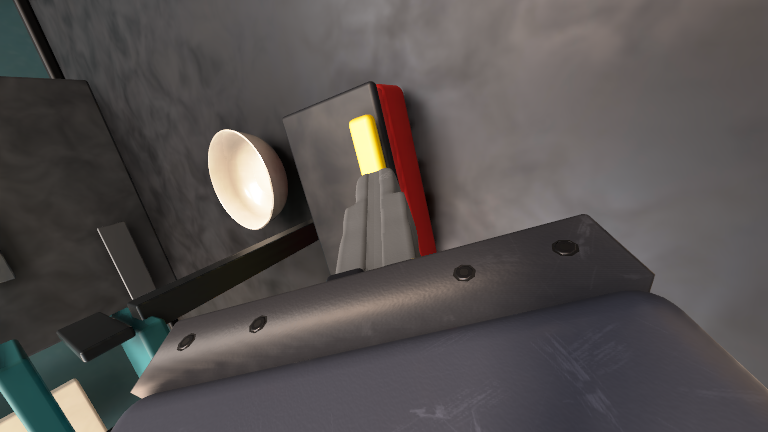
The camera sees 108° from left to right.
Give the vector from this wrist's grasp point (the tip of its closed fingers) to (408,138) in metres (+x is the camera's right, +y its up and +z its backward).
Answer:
(0.025, 0.056, -0.107)

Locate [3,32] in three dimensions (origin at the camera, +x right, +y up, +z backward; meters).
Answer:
(-2.998, 1.446, -2.224)

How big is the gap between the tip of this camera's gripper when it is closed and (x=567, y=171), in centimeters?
15.9

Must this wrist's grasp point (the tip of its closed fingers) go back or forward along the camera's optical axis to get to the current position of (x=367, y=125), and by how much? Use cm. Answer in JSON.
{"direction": "forward", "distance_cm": 5.8}

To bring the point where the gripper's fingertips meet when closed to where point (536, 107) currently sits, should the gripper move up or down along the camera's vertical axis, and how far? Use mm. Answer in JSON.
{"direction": "up", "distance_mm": 67}

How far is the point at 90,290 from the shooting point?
0.612 meters

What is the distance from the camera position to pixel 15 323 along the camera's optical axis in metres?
0.529

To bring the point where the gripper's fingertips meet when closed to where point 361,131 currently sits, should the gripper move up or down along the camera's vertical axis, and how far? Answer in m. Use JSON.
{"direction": "up", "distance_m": 0.049}

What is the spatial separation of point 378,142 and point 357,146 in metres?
0.017

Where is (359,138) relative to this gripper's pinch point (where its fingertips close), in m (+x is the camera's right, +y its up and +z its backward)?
(-0.017, 0.044, -0.065)

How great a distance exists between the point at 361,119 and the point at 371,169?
3.8 centimetres

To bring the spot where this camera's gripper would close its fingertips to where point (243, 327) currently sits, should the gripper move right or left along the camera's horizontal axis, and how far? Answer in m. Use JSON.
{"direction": "left", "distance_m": 0.032}

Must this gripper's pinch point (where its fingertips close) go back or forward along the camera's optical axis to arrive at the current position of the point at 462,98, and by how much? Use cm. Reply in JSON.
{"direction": "forward", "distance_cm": 8.6}

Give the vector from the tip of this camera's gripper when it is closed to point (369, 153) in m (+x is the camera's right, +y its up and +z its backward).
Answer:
(-0.009, 0.033, -0.064)

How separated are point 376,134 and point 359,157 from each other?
0.023 meters

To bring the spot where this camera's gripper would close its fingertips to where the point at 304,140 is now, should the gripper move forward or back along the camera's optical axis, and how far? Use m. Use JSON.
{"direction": "forward", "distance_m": 0.114}

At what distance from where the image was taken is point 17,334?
0.530 m

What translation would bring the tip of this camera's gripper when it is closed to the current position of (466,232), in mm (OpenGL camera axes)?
(84, -32, -124)

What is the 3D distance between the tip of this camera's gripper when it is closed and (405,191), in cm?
9.9

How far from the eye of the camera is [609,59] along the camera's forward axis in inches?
7.34
